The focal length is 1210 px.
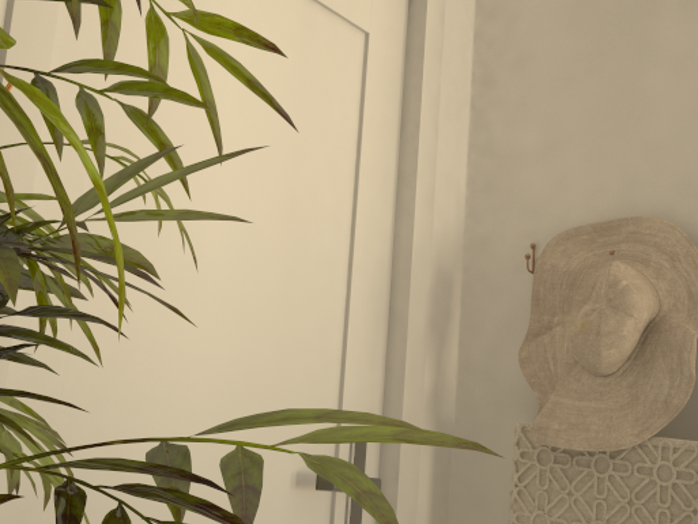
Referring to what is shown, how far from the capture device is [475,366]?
2.13m

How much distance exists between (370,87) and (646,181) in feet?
1.61

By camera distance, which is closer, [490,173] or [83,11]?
[83,11]

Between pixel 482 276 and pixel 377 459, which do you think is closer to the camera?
pixel 377 459

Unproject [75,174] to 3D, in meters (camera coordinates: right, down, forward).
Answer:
(-0.33, -0.10, 1.43)

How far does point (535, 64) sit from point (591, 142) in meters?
0.19

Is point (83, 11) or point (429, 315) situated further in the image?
point (429, 315)

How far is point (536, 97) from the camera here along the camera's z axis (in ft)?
7.09

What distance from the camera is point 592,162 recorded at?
2080 mm

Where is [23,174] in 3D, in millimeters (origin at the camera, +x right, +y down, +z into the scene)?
(-355, -95, 1314)

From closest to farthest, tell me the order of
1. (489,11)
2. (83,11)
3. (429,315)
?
(83,11), (429,315), (489,11)

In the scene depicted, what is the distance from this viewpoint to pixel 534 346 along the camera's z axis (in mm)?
2017

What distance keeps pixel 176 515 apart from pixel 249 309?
1.00 m

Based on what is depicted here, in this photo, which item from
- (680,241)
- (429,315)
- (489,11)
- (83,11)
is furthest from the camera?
(489,11)

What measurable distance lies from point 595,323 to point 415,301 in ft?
1.00

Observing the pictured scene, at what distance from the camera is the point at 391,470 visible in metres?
1.97

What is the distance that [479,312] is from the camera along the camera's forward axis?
215 centimetres

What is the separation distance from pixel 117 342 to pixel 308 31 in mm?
627

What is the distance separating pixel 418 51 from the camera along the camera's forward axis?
209 cm

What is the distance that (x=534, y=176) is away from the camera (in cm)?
214

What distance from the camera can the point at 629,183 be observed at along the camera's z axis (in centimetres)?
204

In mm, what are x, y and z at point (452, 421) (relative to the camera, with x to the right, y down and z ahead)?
(181, 277, 2133)

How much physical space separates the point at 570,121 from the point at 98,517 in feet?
3.61
